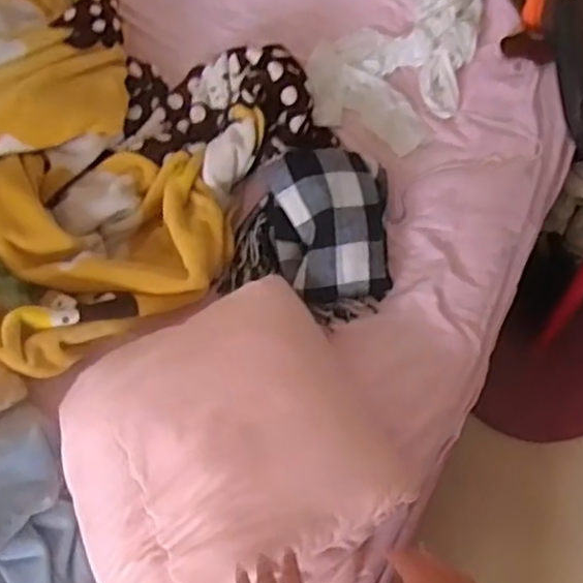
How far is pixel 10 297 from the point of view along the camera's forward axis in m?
0.923

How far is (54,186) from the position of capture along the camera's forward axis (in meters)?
0.984

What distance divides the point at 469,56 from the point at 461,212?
1.058ft

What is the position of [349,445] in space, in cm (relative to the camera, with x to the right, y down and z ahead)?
(7.2, 18.7, 81.8)

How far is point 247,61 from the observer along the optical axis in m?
1.066

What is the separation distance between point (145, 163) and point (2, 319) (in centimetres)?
31.4

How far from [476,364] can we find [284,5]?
0.757m

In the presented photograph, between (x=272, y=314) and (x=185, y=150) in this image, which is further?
(x=185, y=150)

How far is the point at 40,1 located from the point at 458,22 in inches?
28.15

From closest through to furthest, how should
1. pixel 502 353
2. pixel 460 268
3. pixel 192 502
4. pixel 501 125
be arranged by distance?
1. pixel 192 502
2. pixel 460 268
3. pixel 501 125
4. pixel 502 353

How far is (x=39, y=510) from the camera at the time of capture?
82.2 cm

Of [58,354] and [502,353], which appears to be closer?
[58,354]

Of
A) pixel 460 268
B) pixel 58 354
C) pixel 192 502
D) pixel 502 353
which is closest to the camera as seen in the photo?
pixel 192 502

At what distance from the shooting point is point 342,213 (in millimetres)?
956

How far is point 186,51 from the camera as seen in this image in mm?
1188

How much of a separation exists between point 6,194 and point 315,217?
0.416 meters

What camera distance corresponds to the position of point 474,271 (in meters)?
0.995

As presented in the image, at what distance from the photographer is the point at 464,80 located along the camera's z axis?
1155mm

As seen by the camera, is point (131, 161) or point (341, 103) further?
point (341, 103)

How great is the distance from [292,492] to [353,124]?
62.6 centimetres

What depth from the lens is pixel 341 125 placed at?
1.122m

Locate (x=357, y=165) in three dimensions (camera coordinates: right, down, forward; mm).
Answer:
(99, -188, 1002)

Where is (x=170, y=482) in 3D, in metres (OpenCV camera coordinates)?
(-0.138, 0.218, 0.785)
